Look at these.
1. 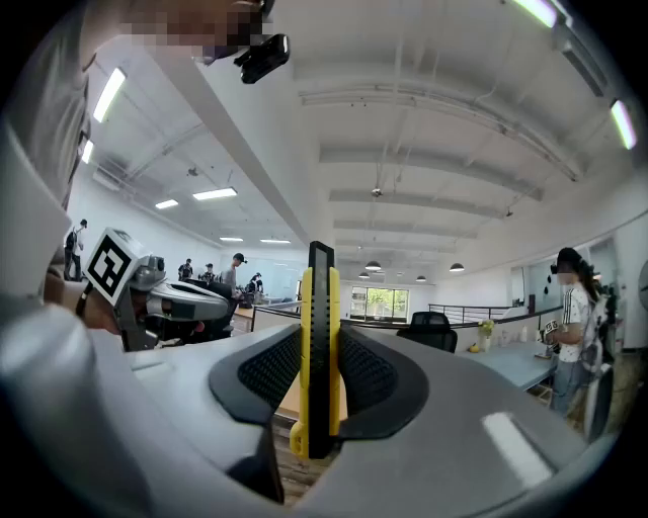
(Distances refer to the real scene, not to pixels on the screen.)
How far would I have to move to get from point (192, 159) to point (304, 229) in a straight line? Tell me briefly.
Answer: The distance of point (192, 159) from point (304, 229) is about 3.25 m.
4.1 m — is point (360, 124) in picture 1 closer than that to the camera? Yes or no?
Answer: yes
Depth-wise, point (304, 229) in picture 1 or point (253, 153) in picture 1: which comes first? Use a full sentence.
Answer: Between point (253, 153) in picture 1 and point (304, 229) in picture 1, the nearer to the camera turns out to be point (253, 153) in picture 1.
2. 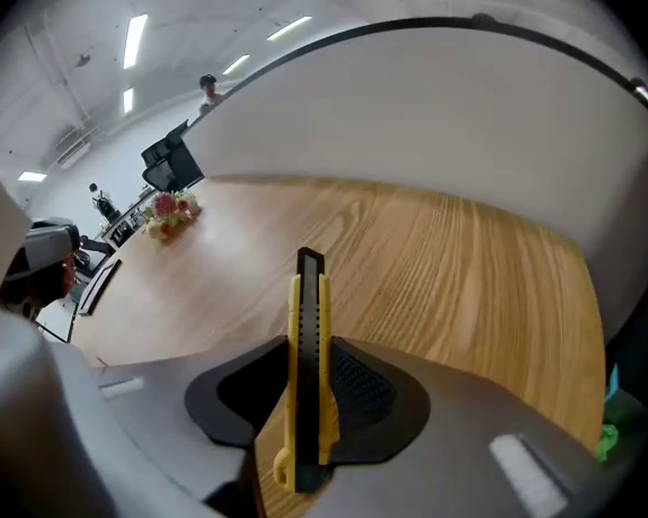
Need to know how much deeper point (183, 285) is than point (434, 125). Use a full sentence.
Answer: The depth of point (183, 285) minus the depth of point (434, 125) comes out to 0.05 m.
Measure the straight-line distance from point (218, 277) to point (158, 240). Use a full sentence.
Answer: Taking depth into account, point (218, 277) and point (158, 240) are 0.37 m apart.
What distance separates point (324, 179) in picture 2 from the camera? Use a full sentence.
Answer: Point (324, 179) in picture 2 has a depth from the camera of 0.34 m.
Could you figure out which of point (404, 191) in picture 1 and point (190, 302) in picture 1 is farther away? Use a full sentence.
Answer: Of the pair point (404, 191) in picture 1 and point (190, 302) in picture 1, the one farther out is point (404, 191) in picture 1.
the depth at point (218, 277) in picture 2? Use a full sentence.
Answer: The distance between the lens and point (218, 277) in picture 2 is 0.22 m.
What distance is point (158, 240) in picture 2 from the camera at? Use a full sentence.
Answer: Measured from the camera, point (158, 240) in picture 2 is 0.37 m away.
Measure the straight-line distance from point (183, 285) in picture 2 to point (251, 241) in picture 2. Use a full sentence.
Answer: The real-world distance between point (183, 285) in picture 2 and point (251, 241) in picture 2 is approximately 0.14 m.
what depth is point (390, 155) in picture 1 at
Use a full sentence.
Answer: The estimated depth of point (390, 155) in picture 1 from the camera is 2.36 m.
